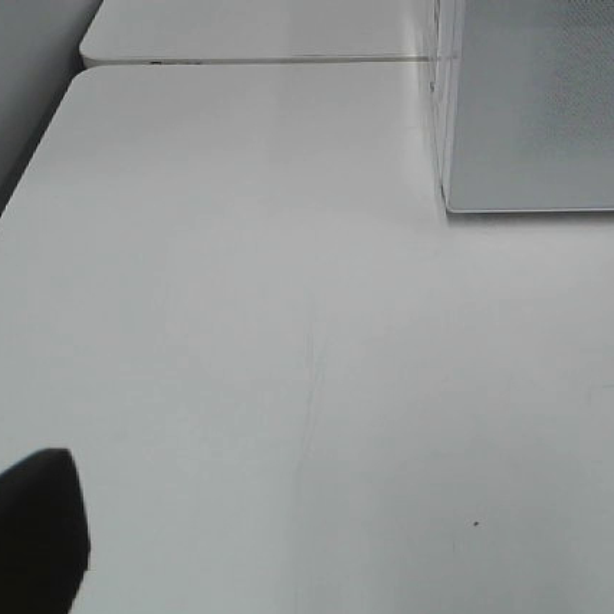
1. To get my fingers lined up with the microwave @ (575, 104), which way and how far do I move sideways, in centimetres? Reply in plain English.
The arm's lateral step to align the jaws with the microwave @ (575, 104) is 13.9cm right.
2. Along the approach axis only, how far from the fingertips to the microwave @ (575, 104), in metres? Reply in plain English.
Along the gripper's pointing direction, the microwave @ (575, 104) lies ahead of the fingertips by 0.377m.
